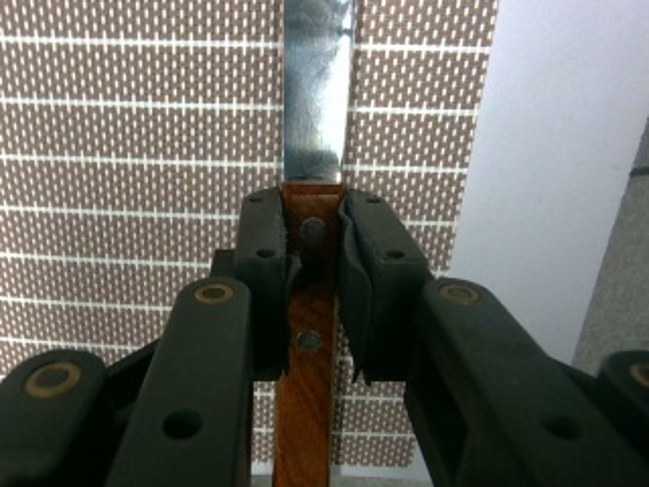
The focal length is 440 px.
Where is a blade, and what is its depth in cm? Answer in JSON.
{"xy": [305, 132], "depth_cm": 10.1}
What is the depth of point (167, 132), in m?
0.101
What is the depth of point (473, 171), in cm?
10.2
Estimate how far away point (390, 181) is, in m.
0.105
